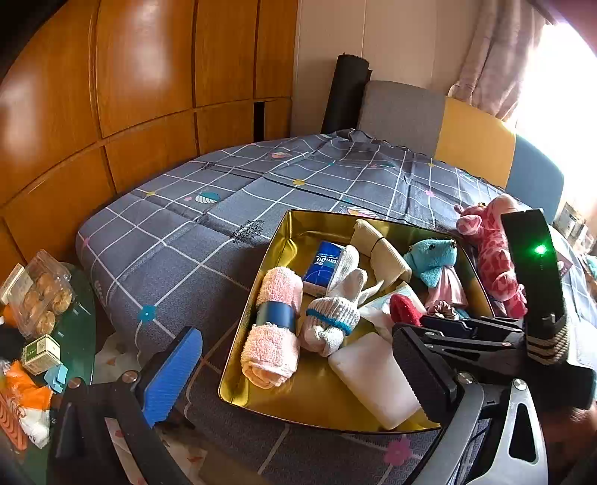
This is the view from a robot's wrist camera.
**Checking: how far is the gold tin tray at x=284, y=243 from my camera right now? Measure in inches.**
13.0 in

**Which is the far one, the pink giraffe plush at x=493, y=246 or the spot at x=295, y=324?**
The pink giraffe plush at x=493, y=246

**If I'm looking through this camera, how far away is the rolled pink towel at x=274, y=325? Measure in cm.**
20.2 cm

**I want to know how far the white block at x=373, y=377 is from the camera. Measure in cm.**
16.7 cm

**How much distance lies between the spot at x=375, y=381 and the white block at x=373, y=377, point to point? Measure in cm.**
0.5 cm

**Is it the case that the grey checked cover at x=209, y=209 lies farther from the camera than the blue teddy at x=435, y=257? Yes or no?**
Yes

